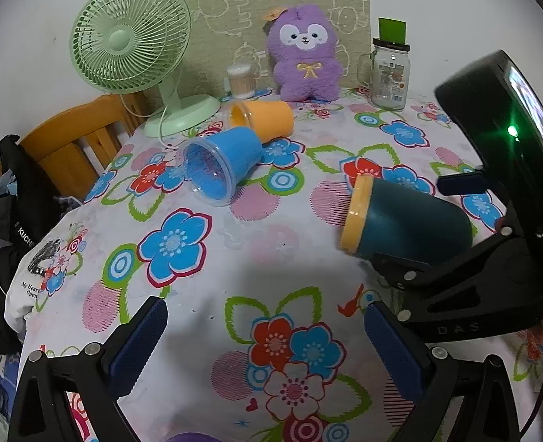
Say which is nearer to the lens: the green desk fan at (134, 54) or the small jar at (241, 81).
green desk fan
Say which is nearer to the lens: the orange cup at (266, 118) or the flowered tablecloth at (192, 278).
flowered tablecloth
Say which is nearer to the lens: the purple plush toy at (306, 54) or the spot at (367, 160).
spot at (367, 160)
